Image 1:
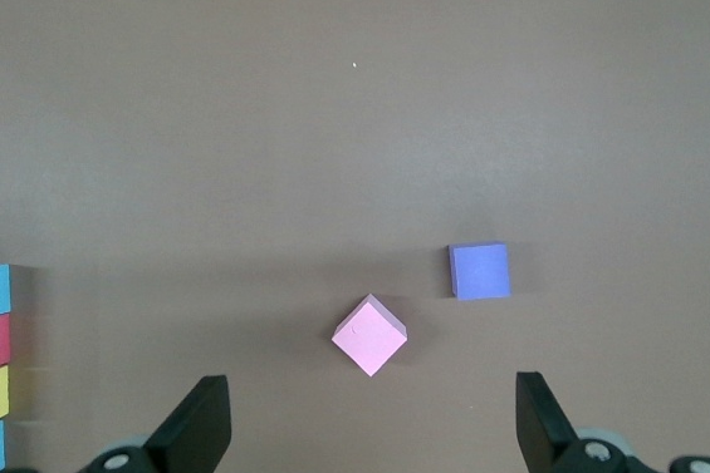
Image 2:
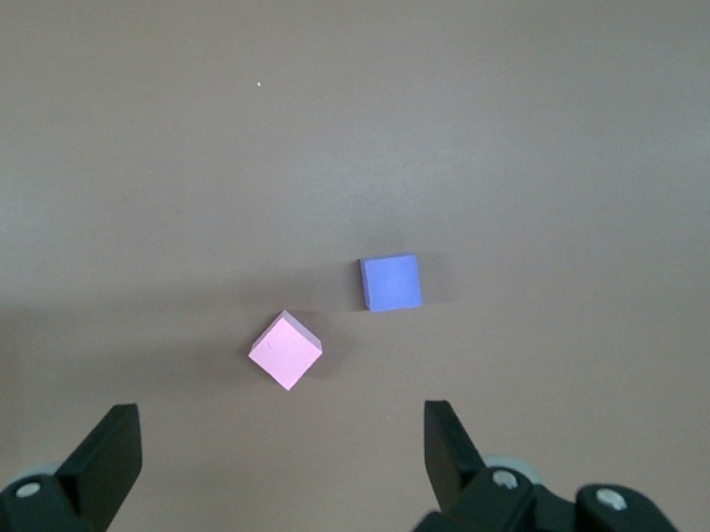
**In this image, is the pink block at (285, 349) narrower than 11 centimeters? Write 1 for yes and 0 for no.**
1

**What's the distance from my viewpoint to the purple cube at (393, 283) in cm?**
54.7

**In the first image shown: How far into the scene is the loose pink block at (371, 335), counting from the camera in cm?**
54.6

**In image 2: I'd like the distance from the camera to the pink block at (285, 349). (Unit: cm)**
55.1

